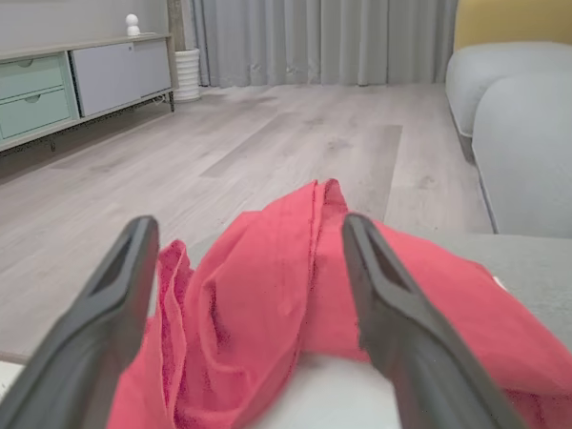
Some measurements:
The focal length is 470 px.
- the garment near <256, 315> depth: 22 cm.
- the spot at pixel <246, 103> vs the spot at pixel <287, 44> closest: The spot at pixel <246, 103>.
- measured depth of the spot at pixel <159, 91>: 279 cm.
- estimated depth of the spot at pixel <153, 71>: 272 cm.
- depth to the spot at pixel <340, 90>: 346 cm.
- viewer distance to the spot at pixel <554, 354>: 20 cm.
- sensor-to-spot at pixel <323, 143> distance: 215 cm.
